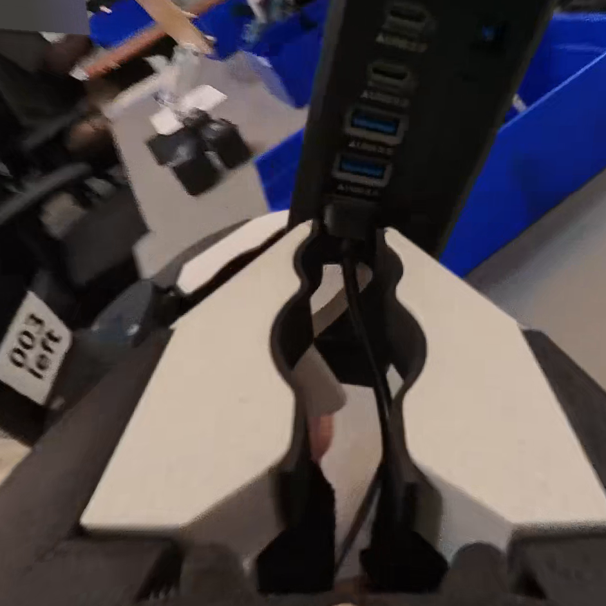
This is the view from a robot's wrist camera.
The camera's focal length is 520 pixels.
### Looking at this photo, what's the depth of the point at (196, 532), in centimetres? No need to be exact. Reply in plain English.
The point at (196, 532) lies at roughly 7 centimetres from the camera.

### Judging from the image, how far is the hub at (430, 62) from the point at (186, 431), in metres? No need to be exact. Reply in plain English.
The Euclidean distance from the hub at (430, 62) to the point at (186, 431) measures 0.10 metres.

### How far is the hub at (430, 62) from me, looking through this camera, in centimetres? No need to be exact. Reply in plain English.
The distance between the lens and the hub at (430, 62) is 12 centimetres.

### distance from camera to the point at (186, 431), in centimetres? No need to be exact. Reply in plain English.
The z-distance from the camera to the point at (186, 431) is 8 centimetres.

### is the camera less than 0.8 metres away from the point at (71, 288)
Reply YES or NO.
NO

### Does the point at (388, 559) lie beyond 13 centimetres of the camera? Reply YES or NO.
YES

